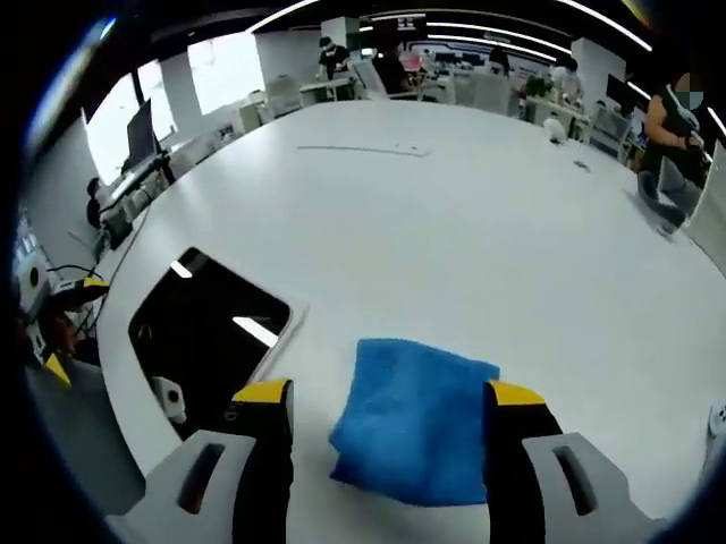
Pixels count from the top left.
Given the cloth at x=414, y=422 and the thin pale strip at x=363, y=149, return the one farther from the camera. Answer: thin pale strip
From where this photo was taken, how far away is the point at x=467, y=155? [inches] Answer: 14.6
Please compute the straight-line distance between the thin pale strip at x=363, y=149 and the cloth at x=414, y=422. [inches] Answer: 17.3
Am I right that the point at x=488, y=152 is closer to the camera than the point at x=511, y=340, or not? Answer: No
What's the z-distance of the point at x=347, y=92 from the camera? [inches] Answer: 123.2
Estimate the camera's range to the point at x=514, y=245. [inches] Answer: 8.7
